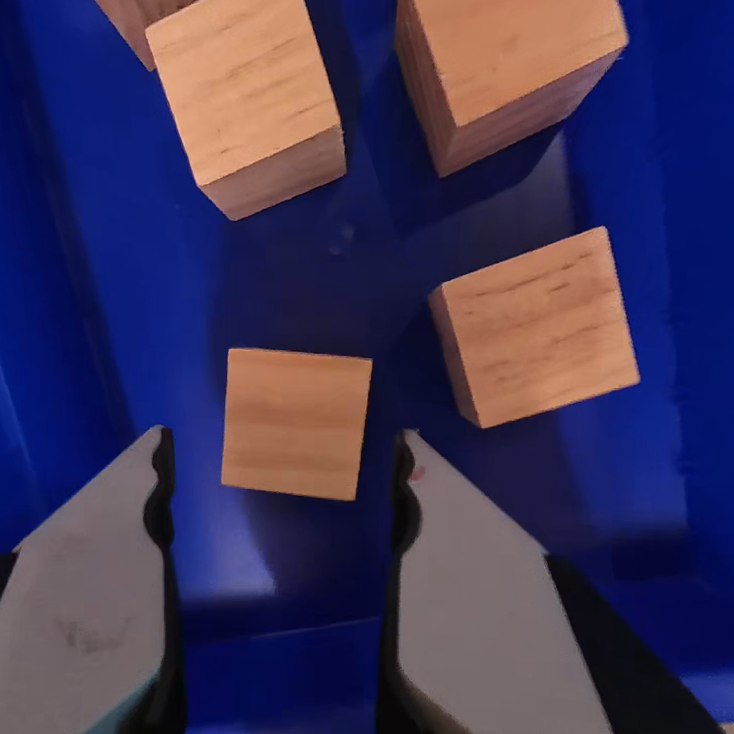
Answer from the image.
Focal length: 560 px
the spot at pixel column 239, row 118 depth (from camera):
0.15 m.
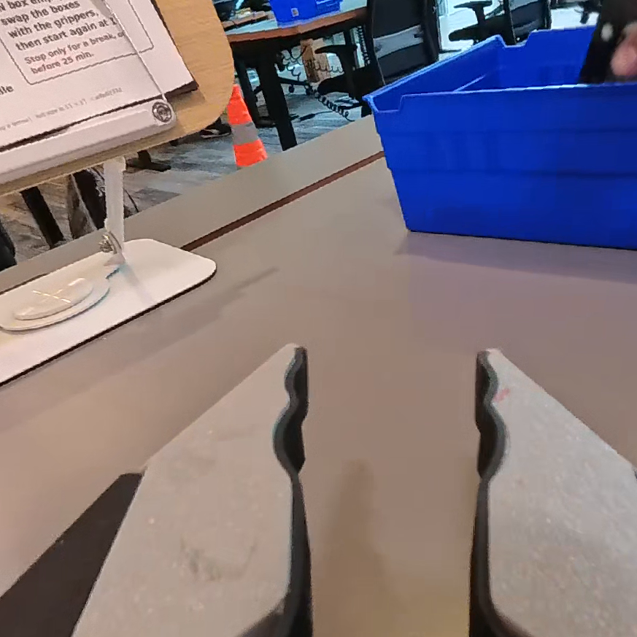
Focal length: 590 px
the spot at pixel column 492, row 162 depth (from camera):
0.40 m.
